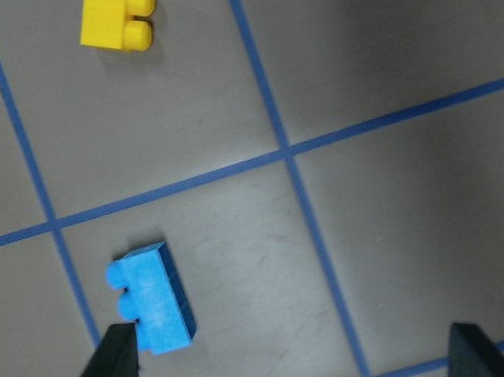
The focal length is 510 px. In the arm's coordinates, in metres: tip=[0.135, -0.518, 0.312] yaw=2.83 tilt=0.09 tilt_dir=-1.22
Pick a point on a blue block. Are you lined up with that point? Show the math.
Blue block: pixel (154, 300)
Going straight down, the gripper lands at: (293, 195)
Gap right in the picture ~ -0.128 m
Gap up in the picture ~ -0.089 m
Picture right, in the arm's axes = (cos(yaw), sin(yaw)) = (cos(2.83), sin(2.83)) = (-0.952, 0.307)
Picture up, in the arm's axes = (-sin(yaw), cos(yaw)) = (-0.307, -0.952)
Move = gap right * picture right + gap up * picture up = -0.128 * (-0.952, 0.307) + (-0.089) * (-0.307, -0.952) = (0.149, 0.045) m
Target = tip + move = (0.135, -0.518) + (0.149, 0.045) = (0.284, -0.473) m
Distance to move = sqrt(0.149**2 + 0.045**2) = 0.156 m
Lined up (within 0.02 m)? 0.156 >= 0.02, so no
